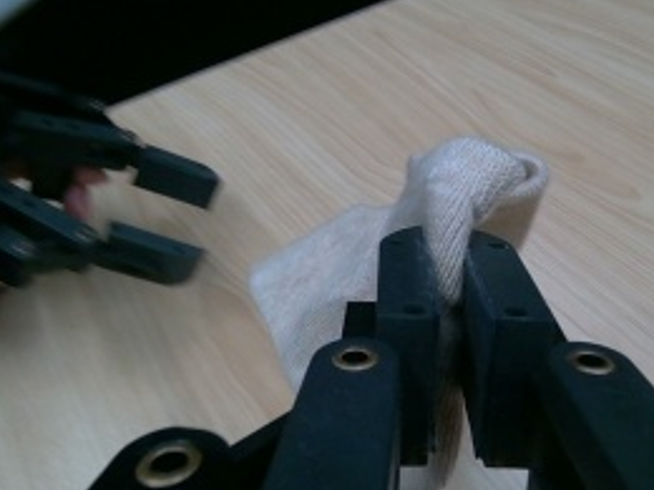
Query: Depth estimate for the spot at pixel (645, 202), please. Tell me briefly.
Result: Looks like 29 cm.
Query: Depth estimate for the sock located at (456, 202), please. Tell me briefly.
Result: Looks like 10 cm.
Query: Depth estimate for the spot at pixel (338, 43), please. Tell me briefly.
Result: Looks like 44 cm.
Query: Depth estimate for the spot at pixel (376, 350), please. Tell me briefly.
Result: Looks like 7 cm.
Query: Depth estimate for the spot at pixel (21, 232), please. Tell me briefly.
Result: Looks like 23 cm.
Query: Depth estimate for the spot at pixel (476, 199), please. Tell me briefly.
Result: Looks like 11 cm.
